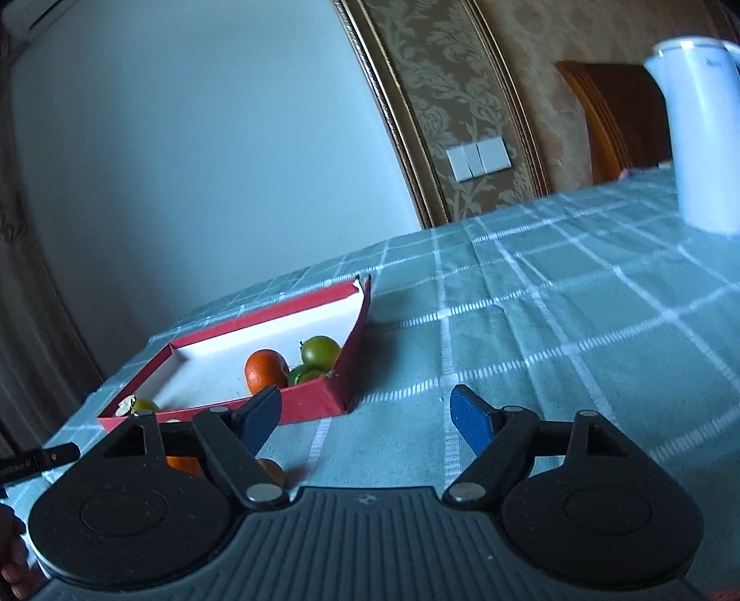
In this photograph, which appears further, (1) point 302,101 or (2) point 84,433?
(1) point 302,101

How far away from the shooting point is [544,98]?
0.838 metres

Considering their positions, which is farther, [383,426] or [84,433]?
[84,433]

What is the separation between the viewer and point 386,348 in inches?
12.13

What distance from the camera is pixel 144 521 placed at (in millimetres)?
41

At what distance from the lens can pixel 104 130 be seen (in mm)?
761

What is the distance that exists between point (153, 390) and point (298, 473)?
32.0 cm

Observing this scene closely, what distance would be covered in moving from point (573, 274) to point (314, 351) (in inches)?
10.21

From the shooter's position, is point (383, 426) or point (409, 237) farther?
point (409, 237)

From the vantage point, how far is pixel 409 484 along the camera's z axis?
0.164 meters

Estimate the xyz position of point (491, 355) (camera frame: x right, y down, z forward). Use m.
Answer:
(0.092, 0.034, 0.241)

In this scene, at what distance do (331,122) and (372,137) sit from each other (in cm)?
12.0

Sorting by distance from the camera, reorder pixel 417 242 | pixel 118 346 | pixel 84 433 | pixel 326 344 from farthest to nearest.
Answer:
1. pixel 118 346
2. pixel 417 242
3. pixel 84 433
4. pixel 326 344

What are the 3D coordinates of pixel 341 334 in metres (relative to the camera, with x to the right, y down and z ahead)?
(-0.026, 0.027, 0.361)

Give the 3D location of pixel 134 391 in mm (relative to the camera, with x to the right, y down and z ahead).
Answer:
(-306, 109, 375)

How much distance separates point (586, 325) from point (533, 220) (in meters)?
0.323

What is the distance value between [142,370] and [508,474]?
0.483 meters

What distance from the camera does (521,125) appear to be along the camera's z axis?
2.665 ft

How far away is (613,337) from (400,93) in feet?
2.644

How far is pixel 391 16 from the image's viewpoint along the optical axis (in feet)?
2.251

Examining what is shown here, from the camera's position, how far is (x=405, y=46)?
722 millimetres

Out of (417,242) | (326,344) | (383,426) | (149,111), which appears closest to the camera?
(383,426)

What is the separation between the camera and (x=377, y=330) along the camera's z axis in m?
0.350
